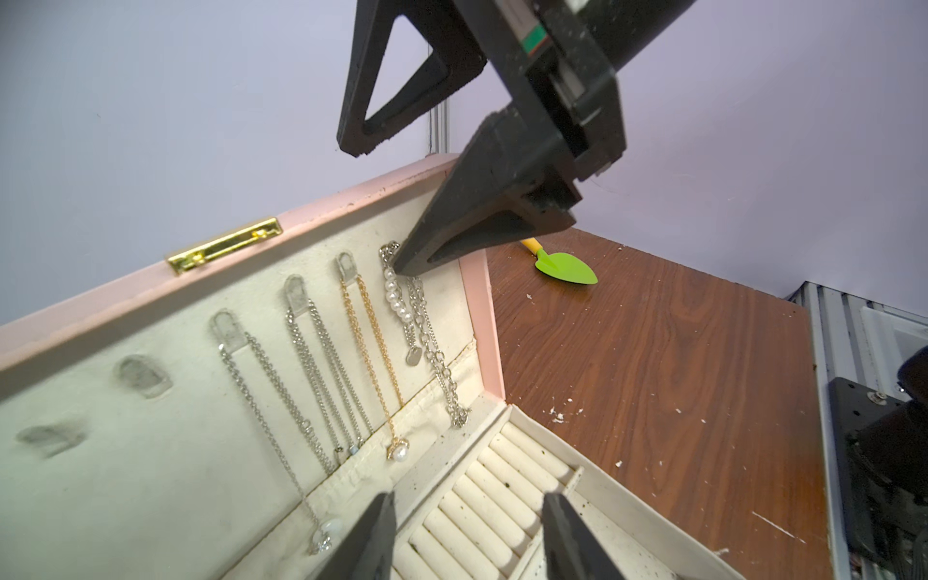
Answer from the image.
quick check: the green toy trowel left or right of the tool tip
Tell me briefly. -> right
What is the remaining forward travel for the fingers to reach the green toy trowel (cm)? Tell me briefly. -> 40.8 centimeters or so.
